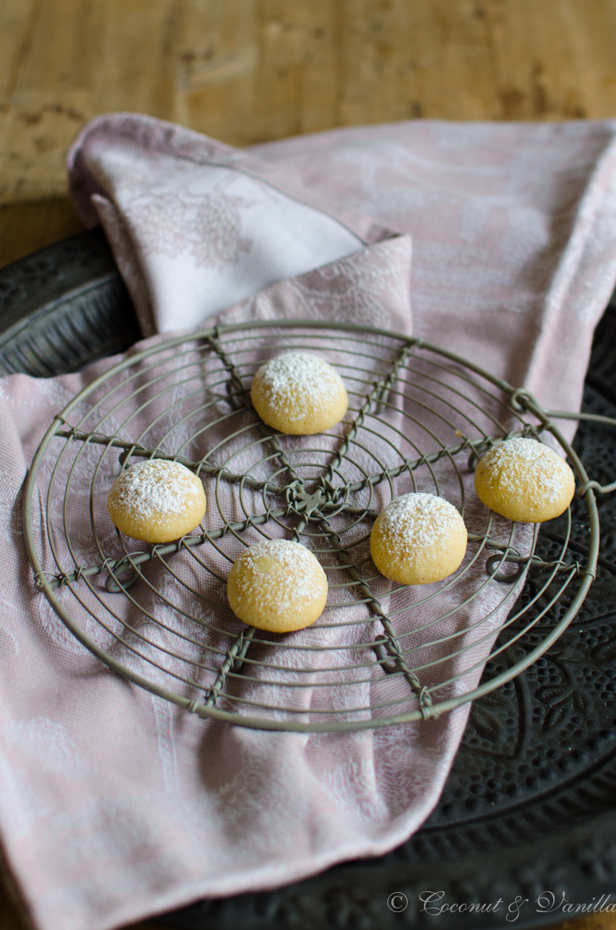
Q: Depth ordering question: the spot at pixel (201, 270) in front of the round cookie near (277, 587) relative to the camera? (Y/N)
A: N.
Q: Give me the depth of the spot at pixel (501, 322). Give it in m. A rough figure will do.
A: 0.52
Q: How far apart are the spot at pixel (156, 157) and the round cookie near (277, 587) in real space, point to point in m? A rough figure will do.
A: 0.29
